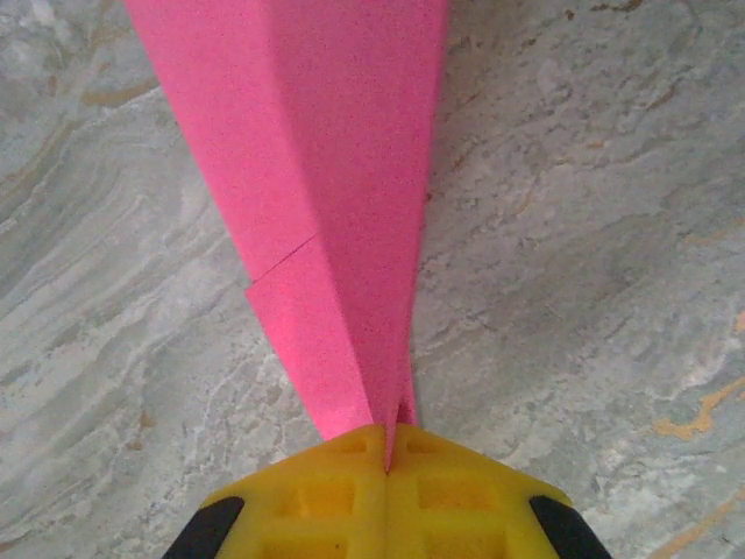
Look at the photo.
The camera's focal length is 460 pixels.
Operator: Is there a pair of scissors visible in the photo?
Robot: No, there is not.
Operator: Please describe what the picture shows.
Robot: The picture shows a folded pink paper object, resembling a paper plane, with its narrow end held between yellow gripper fingers above a grey, marble-patterned surface.
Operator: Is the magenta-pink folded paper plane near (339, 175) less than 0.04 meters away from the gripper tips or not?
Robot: Nope.
